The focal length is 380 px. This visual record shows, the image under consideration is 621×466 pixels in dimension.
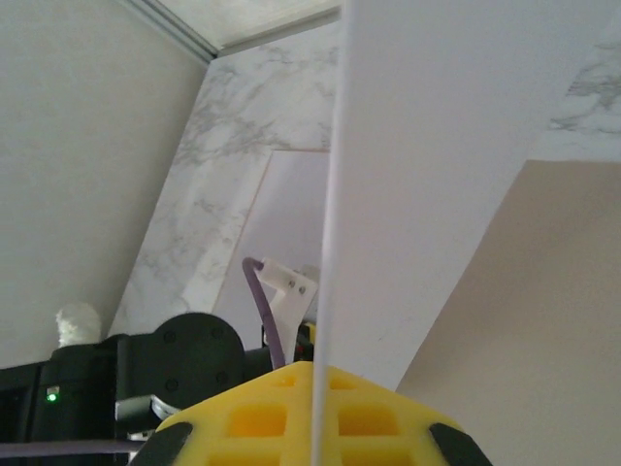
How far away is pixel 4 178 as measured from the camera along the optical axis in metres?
0.64

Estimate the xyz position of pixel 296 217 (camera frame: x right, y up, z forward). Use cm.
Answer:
(-1.9, 2.5, 52.6)

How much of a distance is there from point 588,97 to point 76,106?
2.592ft

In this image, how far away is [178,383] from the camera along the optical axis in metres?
0.20

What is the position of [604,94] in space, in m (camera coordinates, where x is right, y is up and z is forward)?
(0.259, 0.124, 0.333)

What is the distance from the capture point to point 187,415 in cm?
6.7

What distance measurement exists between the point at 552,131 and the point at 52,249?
798mm

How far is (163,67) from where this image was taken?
82.2 cm

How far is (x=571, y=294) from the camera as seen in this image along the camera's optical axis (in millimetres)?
304

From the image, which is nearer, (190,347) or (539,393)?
(190,347)

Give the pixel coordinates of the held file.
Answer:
(437, 146)

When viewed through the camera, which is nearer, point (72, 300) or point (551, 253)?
point (551, 253)

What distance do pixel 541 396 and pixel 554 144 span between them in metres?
0.22

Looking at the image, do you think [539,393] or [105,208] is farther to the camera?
[105,208]

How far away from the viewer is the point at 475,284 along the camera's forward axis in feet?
1.16

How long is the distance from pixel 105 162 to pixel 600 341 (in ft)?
2.68

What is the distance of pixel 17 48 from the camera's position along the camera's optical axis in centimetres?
63.7

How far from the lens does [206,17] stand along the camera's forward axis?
0.77 m

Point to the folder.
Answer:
[427, 165]
